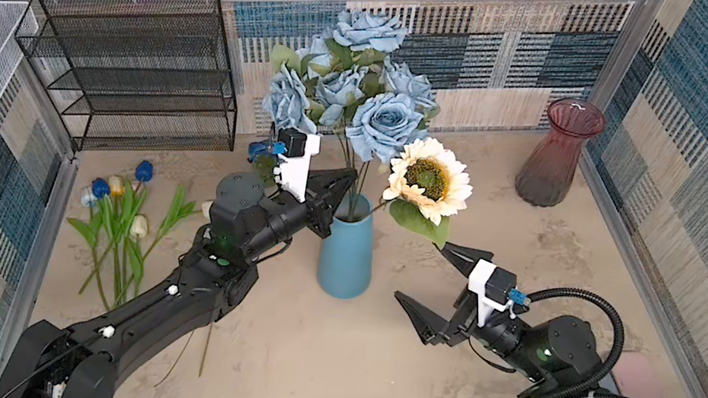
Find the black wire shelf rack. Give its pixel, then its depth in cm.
(122, 71), 112.1 cm
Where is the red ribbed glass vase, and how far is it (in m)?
(546, 179), 1.069 m
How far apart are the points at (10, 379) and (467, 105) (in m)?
1.055
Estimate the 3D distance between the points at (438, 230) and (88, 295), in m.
0.673
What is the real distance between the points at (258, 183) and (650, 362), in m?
0.738
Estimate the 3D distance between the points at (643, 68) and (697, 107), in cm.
17.4
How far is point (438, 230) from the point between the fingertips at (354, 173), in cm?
18.1
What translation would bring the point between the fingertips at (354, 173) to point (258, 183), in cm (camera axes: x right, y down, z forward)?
-12.7, 1.6, -13.4
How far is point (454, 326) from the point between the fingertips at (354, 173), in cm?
24.9
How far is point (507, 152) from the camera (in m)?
1.232
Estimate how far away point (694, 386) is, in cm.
92.7
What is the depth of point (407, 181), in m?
0.613
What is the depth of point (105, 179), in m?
1.114
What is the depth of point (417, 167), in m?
0.619
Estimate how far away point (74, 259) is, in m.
1.037
